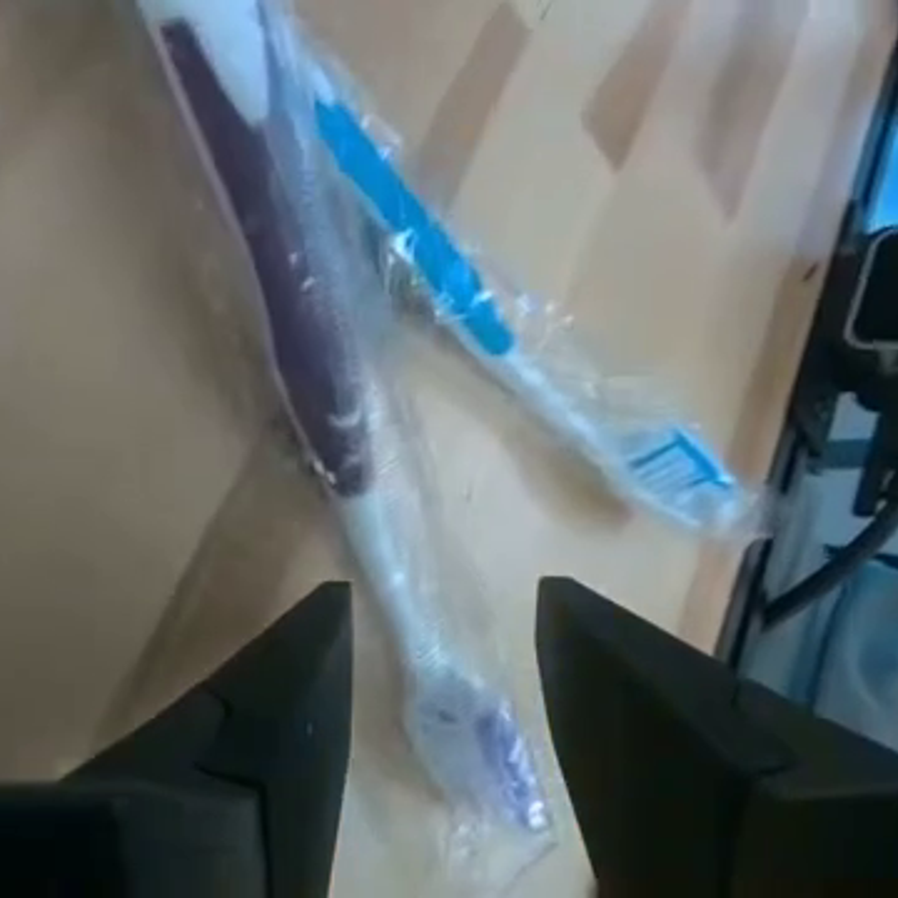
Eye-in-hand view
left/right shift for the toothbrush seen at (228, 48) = Left 2.7 centimeters.
